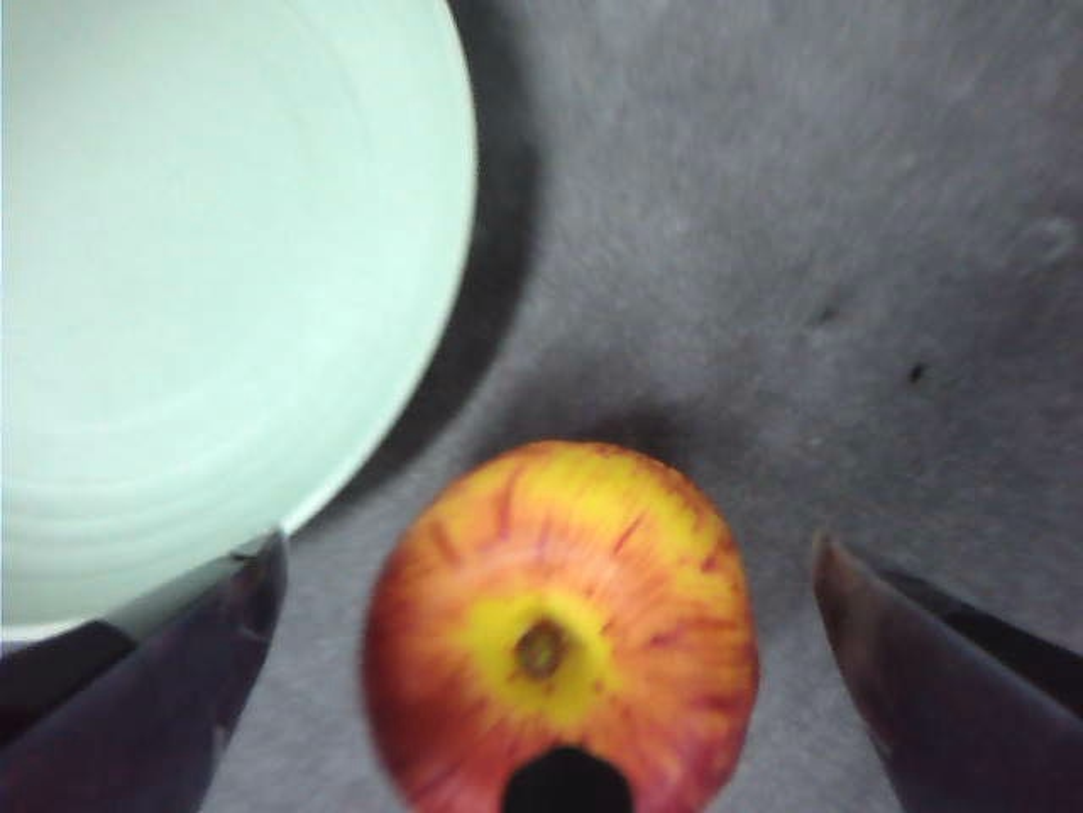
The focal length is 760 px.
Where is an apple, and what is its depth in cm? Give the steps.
Location: (567, 619)
Edges: (366, 626), (753, 626)
Size in the image = 753 - 366 = 387 px
Real size ≈ 6.3 cm
Depth = focal length · real size / size in the image = 760 · 6.3 / 387 = 12.4 cm
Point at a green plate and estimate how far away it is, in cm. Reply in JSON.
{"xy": [205, 288], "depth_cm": 18.7}
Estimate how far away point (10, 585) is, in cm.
17.0
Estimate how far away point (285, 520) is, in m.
0.161
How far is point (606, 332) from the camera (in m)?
0.186
